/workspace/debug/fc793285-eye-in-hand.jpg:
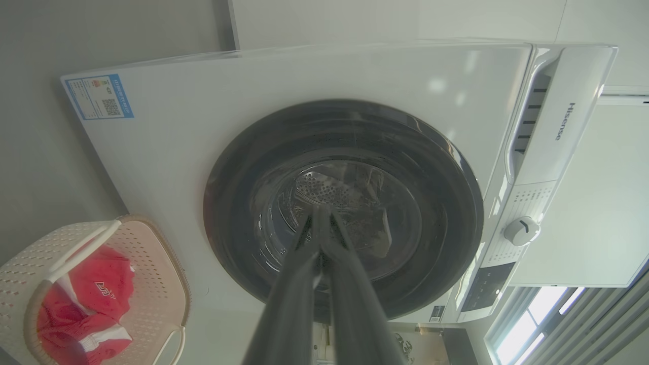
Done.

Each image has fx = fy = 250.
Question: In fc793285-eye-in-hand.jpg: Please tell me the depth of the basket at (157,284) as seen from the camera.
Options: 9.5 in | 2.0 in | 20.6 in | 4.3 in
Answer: 20.6 in

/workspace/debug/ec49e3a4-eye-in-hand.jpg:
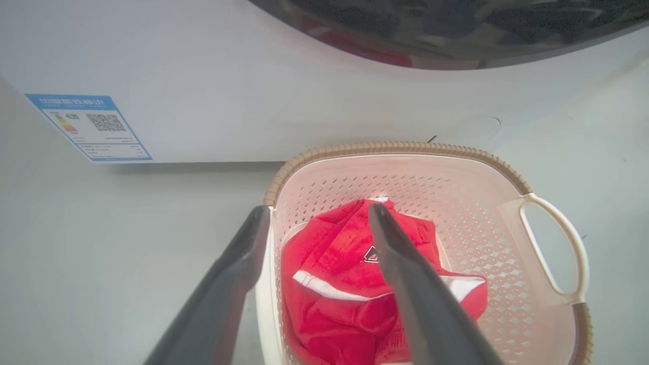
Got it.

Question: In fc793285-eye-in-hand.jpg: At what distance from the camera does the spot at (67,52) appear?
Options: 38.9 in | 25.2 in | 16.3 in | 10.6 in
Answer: 16.3 in

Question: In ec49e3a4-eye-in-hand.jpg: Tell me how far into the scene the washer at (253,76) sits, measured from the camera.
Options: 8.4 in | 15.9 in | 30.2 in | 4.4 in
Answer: 8.4 in

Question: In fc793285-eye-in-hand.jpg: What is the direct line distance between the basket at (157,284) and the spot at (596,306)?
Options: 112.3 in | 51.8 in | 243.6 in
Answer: 112.3 in

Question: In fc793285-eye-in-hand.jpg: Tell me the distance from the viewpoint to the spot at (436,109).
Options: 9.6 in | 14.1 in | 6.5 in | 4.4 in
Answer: 14.1 in

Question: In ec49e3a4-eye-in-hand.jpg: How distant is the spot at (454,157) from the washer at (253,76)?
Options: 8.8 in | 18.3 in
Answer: 8.8 in

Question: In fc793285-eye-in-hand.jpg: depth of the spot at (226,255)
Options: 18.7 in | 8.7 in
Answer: 18.7 in

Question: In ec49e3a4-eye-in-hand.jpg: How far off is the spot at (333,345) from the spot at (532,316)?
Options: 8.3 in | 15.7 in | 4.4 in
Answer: 8.3 in

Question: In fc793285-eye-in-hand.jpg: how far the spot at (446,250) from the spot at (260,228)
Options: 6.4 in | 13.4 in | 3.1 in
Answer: 13.4 in

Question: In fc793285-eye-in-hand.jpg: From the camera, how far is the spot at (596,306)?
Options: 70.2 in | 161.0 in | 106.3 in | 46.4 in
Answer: 70.2 in

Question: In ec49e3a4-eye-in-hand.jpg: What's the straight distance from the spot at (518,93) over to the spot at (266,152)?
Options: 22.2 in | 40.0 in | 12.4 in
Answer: 12.4 in

